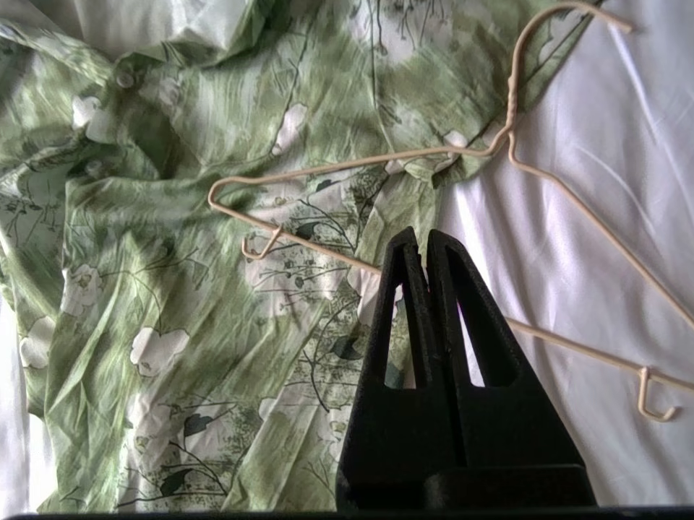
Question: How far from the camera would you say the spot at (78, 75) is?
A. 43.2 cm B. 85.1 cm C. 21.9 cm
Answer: A.

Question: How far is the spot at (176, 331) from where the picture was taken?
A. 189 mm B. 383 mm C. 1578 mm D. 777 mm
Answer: B.

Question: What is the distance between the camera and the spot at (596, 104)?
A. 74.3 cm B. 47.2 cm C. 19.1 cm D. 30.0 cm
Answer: D.

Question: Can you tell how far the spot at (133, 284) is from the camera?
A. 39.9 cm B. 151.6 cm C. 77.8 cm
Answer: A.

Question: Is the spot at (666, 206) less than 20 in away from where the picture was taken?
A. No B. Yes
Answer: B.

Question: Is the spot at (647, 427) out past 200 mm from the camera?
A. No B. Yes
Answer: B.

